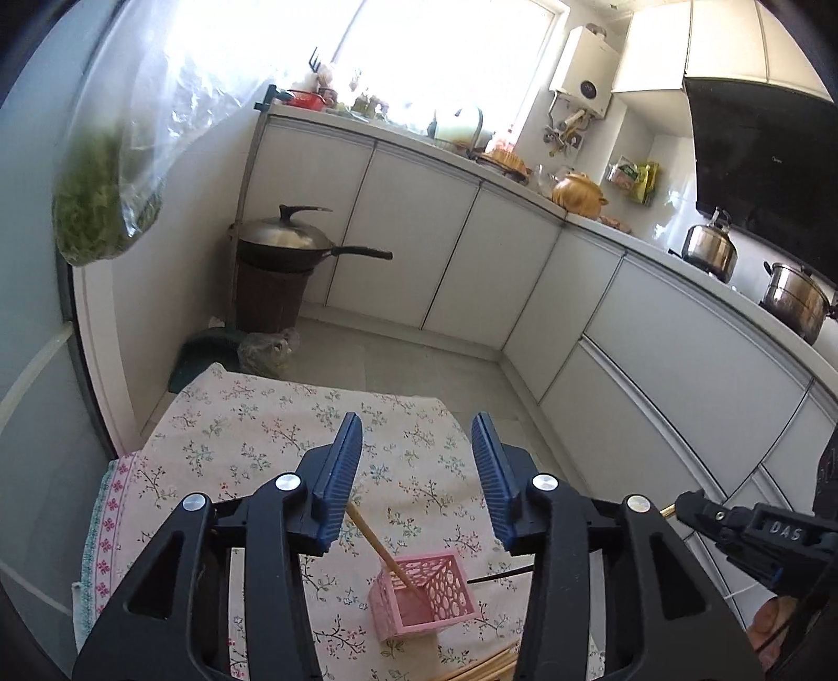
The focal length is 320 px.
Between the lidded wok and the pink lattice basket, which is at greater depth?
the lidded wok

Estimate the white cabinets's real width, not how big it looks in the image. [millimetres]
392 mm

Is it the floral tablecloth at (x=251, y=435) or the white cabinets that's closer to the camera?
the floral tablecloth

